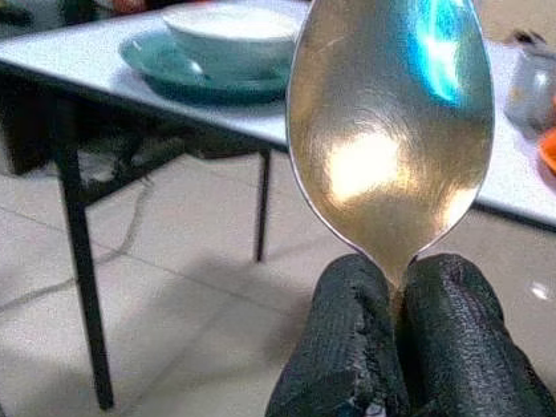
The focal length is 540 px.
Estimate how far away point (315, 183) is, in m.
0.112
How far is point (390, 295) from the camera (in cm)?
9.3
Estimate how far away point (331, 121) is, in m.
0.113
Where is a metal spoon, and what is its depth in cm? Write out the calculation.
Pixel: (390, 92)
Edges: (288, 106), (492, 106)
Size in pixels = 492 - 288 = 204 px
Physical size ≈ 4.6 cm
Depth = focal length × physical size / size in pixels = 540 × 4.6 / 204 = 12.2 cm
